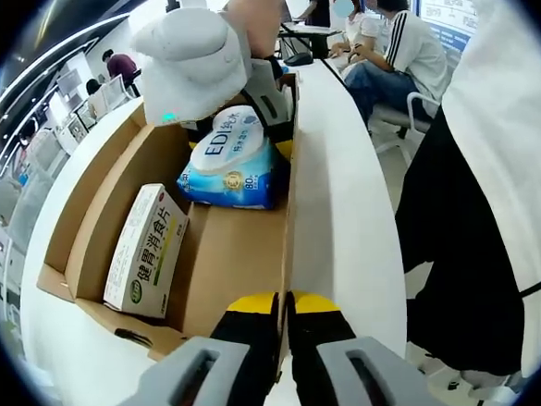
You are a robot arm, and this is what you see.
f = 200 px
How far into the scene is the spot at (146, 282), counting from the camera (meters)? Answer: about 0.134 metres
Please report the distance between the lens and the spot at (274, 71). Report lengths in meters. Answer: about 0.138 metres
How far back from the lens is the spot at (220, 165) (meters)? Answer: about 0.173 metres
